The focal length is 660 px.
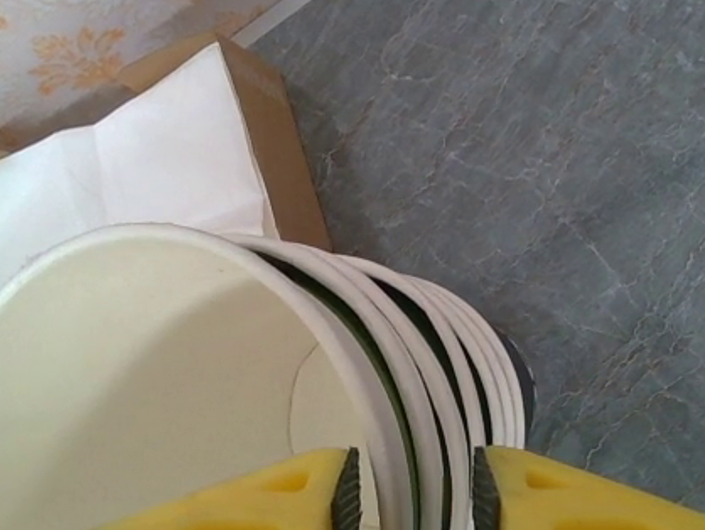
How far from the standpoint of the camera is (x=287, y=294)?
9.6 centimetres

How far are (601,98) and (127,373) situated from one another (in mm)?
231

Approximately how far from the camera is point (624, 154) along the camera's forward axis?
27.6cm

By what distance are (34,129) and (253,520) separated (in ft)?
1.258

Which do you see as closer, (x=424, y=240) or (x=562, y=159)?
(x=562, y=159)

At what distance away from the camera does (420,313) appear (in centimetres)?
14.3

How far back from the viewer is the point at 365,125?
33.0 cm

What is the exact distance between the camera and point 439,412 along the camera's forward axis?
0.117 m

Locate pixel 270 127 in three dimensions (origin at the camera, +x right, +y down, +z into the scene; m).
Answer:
(-0.039, -0.067, 0.320)

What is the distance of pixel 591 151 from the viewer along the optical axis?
282 millimetres

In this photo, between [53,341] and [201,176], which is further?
[201,176]

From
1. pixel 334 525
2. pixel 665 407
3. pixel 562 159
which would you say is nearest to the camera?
pixel 334 525

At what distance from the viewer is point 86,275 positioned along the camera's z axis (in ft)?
0.397

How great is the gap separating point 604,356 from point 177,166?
21.4 cm

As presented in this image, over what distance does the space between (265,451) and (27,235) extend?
23.3 cm

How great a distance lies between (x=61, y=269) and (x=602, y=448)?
0.750 feet

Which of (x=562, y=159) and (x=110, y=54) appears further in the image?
(x=110, y=54)

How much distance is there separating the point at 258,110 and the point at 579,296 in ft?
0.562

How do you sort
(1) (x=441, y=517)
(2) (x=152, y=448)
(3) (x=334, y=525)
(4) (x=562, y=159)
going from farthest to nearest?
1. (4) (x=562, y=159)
2. (2) (x=152, y=448)
3. (1) (x=441, y=517)
4. (3) (x=334, y=525)

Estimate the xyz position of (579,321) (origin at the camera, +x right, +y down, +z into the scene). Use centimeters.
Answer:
(9.8, 2.4, 27.8)

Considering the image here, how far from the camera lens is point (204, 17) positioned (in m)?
0.371

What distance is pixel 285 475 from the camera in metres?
0.083

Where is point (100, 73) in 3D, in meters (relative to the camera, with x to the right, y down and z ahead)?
(-0.142, -0.109, 0.380)
